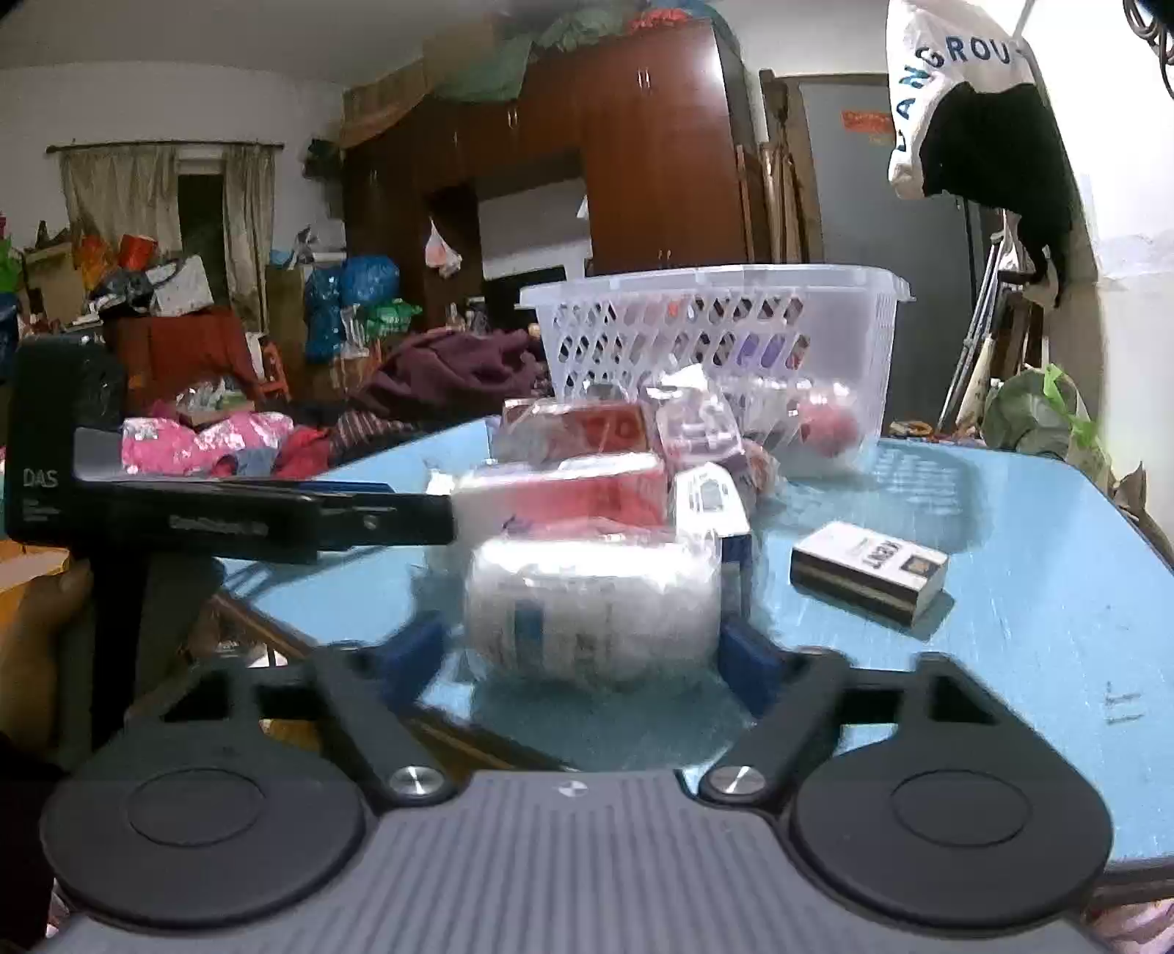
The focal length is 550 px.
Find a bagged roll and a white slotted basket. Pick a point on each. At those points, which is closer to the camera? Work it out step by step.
Bagged roll: pixel (613, 607), depth ~ 12.3 cm
White slotted basket: pixel (784, 323), depth ~ 29.0 cm
Compare the depths: 12.3 < 29.0
Closer to the camera: bagged roll
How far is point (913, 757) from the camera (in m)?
0.05
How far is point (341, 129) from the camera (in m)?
3.08
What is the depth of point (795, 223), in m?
2.41
